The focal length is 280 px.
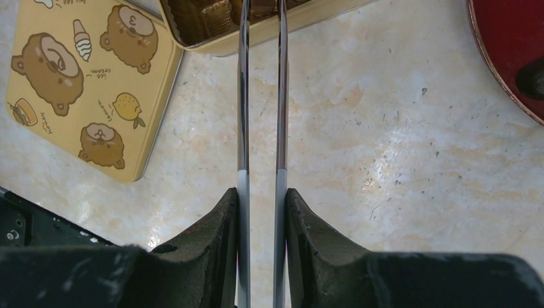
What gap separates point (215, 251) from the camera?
0.07m

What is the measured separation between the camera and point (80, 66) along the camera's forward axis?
0.29 metres

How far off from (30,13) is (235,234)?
0.34m

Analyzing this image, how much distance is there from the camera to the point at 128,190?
0.33m

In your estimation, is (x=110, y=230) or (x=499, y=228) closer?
(x=499, y=228)

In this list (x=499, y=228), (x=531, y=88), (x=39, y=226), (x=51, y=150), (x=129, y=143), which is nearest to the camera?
(x=531, y=88)

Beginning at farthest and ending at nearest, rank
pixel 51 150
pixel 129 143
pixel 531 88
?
1. pixel 51 150
2. pixel 129 143
3. pixel 531 88

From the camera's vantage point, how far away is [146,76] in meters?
0.27

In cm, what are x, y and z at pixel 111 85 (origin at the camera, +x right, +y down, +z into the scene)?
(-16.5, -7.3, 28.3)

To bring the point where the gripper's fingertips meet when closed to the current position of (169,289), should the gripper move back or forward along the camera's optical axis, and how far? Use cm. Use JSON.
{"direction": "back", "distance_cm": 10.3}

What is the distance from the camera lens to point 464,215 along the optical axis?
0.25m

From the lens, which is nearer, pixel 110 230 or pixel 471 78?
pixel 471 78

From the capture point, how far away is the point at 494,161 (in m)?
0.23

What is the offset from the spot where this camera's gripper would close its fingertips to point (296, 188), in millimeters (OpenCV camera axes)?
(29, 12, 131)

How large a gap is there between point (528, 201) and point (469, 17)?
16.5cm

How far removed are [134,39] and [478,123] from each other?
317 mm

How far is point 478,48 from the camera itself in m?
0.20

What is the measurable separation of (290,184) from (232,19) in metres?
0.16

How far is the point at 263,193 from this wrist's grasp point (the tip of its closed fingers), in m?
0.14

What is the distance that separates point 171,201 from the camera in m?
0.32

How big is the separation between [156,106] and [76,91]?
0.324ft

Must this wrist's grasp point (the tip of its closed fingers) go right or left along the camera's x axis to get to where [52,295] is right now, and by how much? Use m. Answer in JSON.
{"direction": "left", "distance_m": 0.020}

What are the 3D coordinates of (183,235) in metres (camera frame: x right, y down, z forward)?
(-0.027, 0.025, 0.086)

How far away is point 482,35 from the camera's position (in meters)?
0.21

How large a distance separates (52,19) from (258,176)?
26.3cm

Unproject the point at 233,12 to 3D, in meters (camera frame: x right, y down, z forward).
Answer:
(-0.033, -0.123, 0.237)

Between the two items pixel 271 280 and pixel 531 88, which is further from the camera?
pixel 271 280
